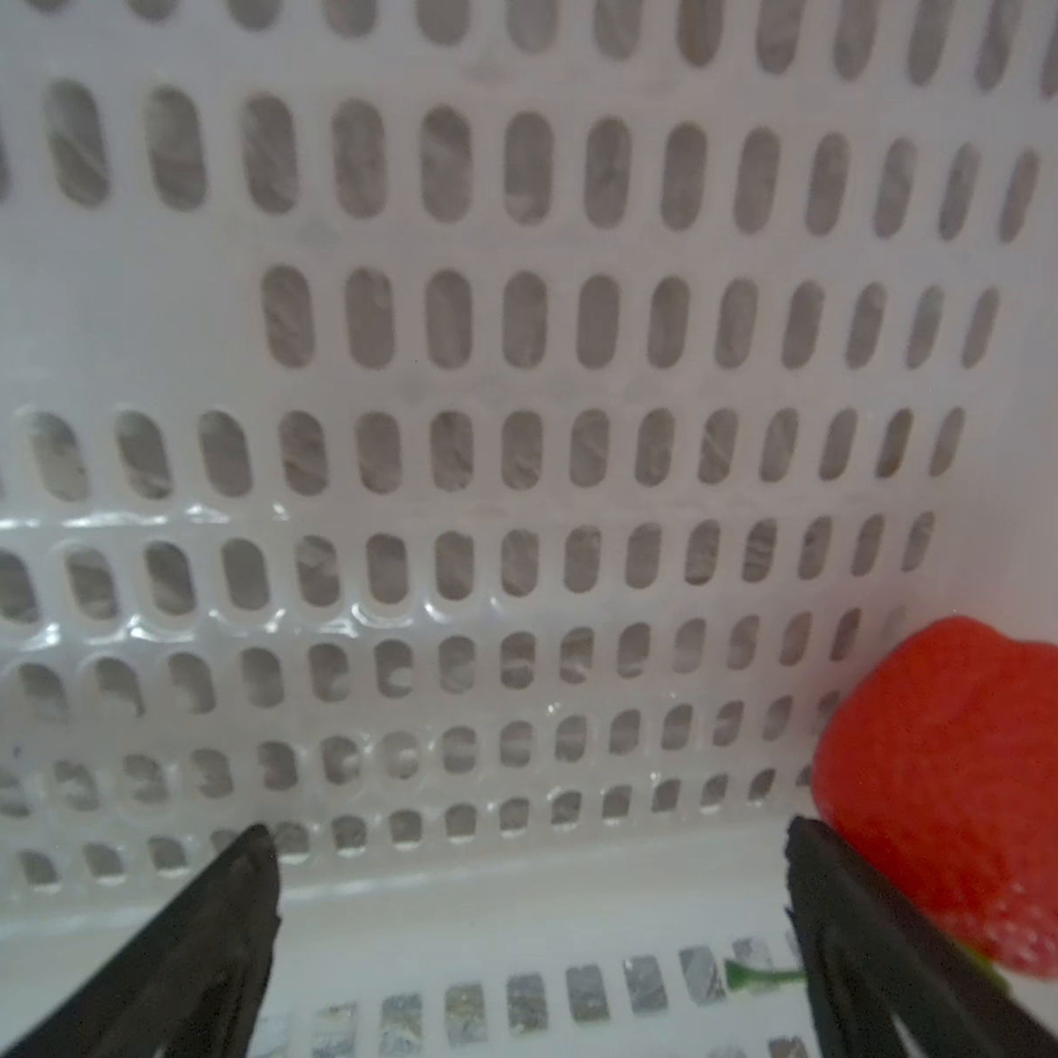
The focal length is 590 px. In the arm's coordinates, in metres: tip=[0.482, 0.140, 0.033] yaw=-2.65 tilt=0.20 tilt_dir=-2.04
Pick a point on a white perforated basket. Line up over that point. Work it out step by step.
White perforated basket: pixel (383, 409)
Where the gripper would land: (530, 777)
Error right in the image ≈ -0.021 m
Error up in the image ≈ 0.066 m
Image right, in the arm's axes = (cos(yaw), sin(yaw)) = (cos(-2.65), sin(-2.65)) = (-0.882, -0.472)
Image up, in the arm's axes = (-sin(yaw), cos(yaw)) = (0.472, -0.882)
Move = error right × image right + error up × image up = -0.021 × (-0.882, -0.472) + 0.066 × (0.472, -0.882) = (0.050, -0.048) m
New position = tip + move = (0.482, 0.140) + (0.050, -0.048) = (0.532, 0.092) m
Length of the move = √(0.050² + (-0.048)²) = 0.069 m
Lined up to begin with (within 0.02 m)? 0.069 ≥ 0.02, so no
